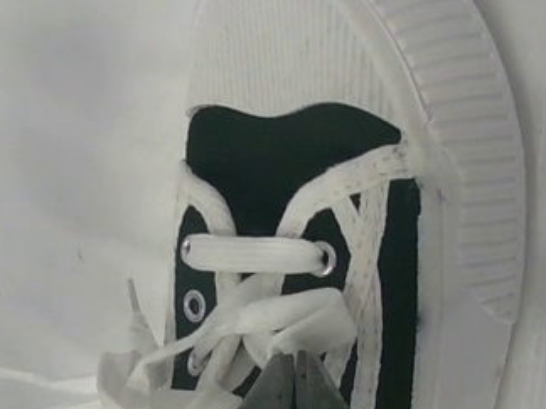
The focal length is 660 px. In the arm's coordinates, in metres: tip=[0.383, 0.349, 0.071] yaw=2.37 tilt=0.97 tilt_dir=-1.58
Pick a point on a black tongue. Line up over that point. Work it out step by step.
Black tongue: at (256, 160)
Spot straight below the gripper: (437, 319)
Offset right in the image ≈ -0.028 m
Offset up in the image ≈ 0.045 m
Image right, in the arm's axes = (cos(yaw), sin(yaw)) = (cos(2.37), sin(2.37)) = (-0.717, 0.697)
Image up, in the arm's axes = (-sin(yaw), cos(yaw)) = (-0.697, -0.717)
Move = offset right × image right + offset up × image up = -0.028 × (-0.717, 0.697) + 0.045 × (-0.697, -0.717) = (-0.011, -0.052) m
Target = tip + move = (0.383, 0.349) + (-0.011, -0.052) = (0.372, 0.297) m
Length of the move = √((-0.011)² + (-0.052)²) = 0.053 m
Lined up already (within 0.02 m)? 0.053 ≥ 0.02, so no
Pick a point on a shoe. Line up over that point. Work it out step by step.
Shoe: at (351, 197)
Spot straight below the gripper: (437, 319)
Offset right in the image ≈ 0.005 m (as if seen from straight overhead; perspective puts the point's pixel left of the landing spot)
Offset up in the image ≈ 0.038 m
Image right, in the arm's axes = (cos(yaw), sin(yaw)) = (cos(2.37), sin(2.37)) = (-0.717, 0.697)
Image up, in the arm's axes = (-sin(yaw), cos(yaw)) = (-0.697, -0.717)
Move = offset right × image right + offset up × image up = 0.005 × (-0.717, 0.697) + 0.038 × (-0.697, -0.717) = (-0.030, -0.024) m
Target = tip + move = (0.383, 0.349) + (-0.030, -0.024) = (0.353, 0.325) m
Length of the move = √((-0.030)² + (-0.024)²) = 0.038 m
Lined up already (within 0.02 m)? 0.038 ≥ 0.02, so no
